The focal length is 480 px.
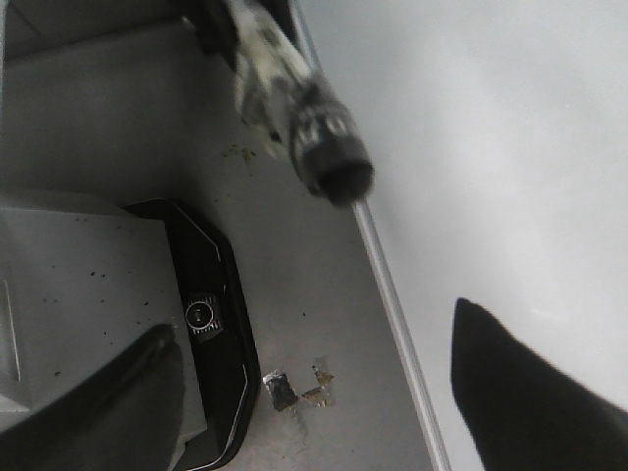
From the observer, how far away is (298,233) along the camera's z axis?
3.521 feet

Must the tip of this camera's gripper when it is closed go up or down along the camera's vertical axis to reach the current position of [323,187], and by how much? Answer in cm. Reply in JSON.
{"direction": "up", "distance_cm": 4.1}

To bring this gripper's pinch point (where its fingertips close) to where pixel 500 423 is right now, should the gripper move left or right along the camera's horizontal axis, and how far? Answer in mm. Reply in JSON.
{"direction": "right", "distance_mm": 32}

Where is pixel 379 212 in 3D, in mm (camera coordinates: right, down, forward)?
(55, -10, 390)

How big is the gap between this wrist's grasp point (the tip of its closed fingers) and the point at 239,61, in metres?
0.113

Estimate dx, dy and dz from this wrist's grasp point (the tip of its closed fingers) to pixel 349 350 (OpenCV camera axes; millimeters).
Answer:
(79, 235, 906)

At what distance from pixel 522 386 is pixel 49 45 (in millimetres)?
1312

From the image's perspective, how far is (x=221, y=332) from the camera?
0.910 metres

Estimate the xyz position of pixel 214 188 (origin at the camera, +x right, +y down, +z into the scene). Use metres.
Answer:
(-0.217, -0.080, 1.086)

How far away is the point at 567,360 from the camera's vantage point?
0.278 m

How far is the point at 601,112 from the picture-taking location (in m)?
0.250

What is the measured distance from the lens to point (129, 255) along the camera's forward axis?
2.438ft

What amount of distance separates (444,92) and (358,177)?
0.773 feet

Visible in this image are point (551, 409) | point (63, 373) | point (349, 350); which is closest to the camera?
point (551, 409)

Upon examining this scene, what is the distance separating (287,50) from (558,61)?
17.9 centimetres

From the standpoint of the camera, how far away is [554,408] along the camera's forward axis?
73mm

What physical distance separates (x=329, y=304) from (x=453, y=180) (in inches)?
29.30

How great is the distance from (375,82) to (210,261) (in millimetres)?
663

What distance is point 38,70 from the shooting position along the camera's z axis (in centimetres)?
112.2

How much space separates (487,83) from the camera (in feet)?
0.984

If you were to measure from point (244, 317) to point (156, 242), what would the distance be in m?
0.270

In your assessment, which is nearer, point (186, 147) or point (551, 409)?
point (551, 409)

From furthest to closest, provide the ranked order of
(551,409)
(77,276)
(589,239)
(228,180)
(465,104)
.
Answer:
(228,180) → (77,276) → (465,104) → (589,239) → (551,409)

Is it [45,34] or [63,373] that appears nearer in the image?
[63,373]

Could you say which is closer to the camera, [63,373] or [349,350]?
[63,373]

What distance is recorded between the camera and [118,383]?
0.084m

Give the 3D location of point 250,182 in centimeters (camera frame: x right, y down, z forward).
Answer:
(-13.6, -9.6, 109.4)
